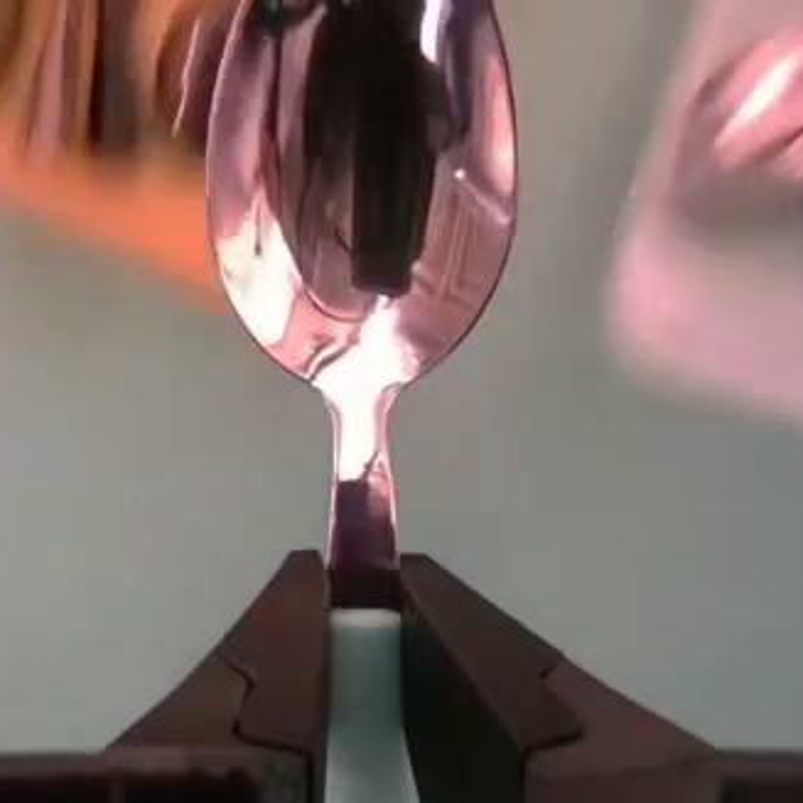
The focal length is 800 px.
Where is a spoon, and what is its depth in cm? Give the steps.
Location: (362, 158)
Opposite edges: (232, 303), (484, 303)
Size in pixels = 484 - 232 = 252 px
Real size ~ 3.6 cm
Depth = focal length * real size / size in pixels = 800 * 3.6 / 252 = 11.4 cm
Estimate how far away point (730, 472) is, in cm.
19.7
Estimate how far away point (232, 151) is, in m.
0.111
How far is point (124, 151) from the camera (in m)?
0.227
